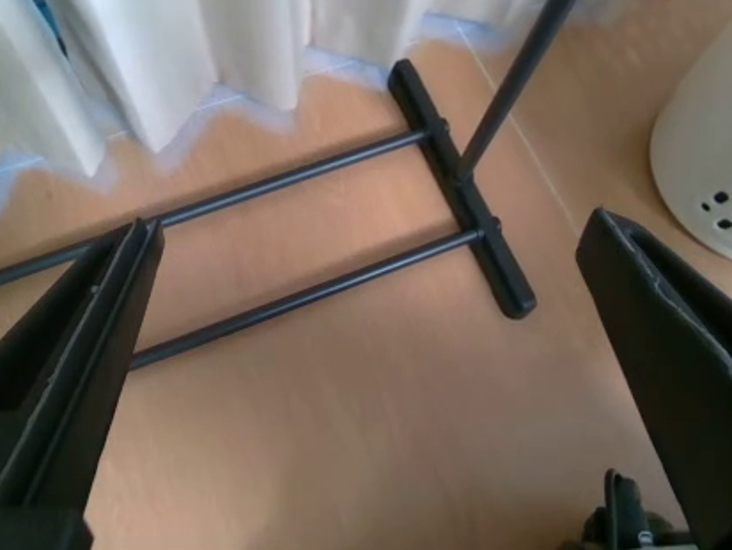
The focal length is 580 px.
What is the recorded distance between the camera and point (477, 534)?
695 mm

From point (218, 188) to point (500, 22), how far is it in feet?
1.635

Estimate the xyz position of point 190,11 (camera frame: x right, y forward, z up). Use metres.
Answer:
(-0.202, 0.645, 0.303)

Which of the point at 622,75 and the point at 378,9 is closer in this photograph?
the point at 378,9

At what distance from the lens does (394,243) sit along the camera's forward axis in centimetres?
79.9

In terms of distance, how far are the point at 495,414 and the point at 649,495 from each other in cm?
20.5

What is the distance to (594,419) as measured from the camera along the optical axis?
75.4 centimetres

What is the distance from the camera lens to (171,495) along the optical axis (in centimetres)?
66.6

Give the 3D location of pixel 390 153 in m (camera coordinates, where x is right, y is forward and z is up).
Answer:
(0.035, 0.844, 0.178)

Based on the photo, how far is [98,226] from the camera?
756mm

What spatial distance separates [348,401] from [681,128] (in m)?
0.569

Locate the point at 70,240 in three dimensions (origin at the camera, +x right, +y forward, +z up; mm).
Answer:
(-394, 746, 47)

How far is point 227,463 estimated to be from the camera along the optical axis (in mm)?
685

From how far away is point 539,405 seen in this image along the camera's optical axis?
0.751m

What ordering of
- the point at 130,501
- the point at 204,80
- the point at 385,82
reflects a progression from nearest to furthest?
the point at 130,501, the point at 204,80, the point at 385,82

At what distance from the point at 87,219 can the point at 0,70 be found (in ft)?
0.817

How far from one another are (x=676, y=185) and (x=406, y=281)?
394 mm

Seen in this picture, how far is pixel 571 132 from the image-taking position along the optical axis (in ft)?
2.923

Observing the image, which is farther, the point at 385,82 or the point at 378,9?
the point at 385,82

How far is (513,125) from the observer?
0.883 m

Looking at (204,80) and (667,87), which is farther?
(667,87)

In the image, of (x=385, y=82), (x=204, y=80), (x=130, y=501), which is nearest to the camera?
(x=130, y=501)

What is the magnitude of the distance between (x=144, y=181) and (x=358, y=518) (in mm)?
521
